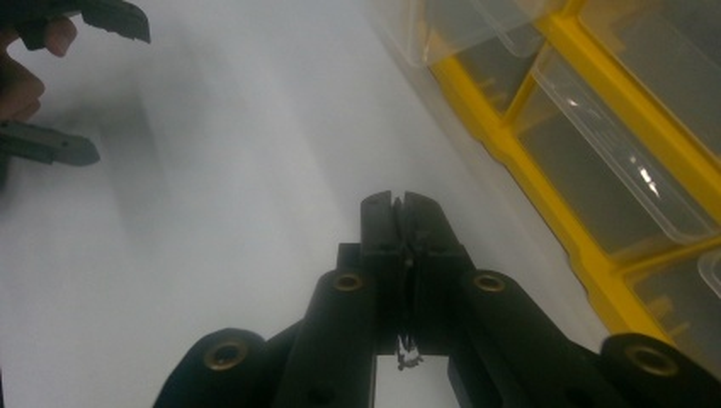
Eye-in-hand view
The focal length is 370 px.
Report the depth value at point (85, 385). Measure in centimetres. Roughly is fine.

24

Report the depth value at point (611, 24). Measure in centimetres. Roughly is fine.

16

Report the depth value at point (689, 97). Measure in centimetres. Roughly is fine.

15

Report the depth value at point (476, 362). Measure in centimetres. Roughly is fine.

6

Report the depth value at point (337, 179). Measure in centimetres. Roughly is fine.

29

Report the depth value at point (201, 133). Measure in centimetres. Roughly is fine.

31

